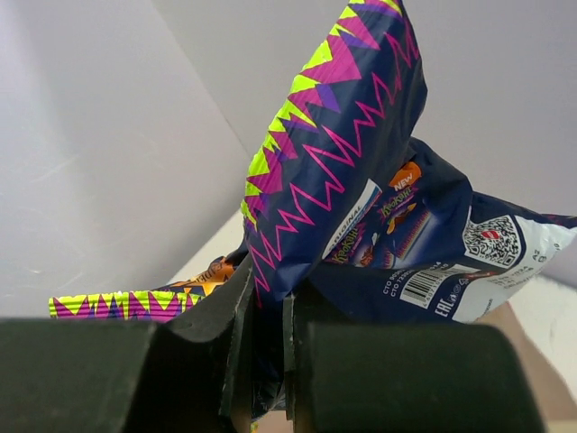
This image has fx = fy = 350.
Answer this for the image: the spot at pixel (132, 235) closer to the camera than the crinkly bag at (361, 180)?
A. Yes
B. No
B
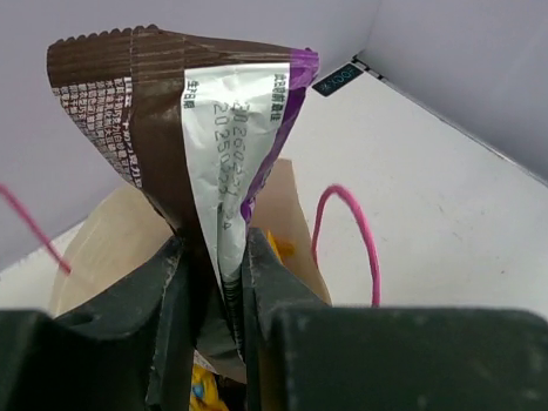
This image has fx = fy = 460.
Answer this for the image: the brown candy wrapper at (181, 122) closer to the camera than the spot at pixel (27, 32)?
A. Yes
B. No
A
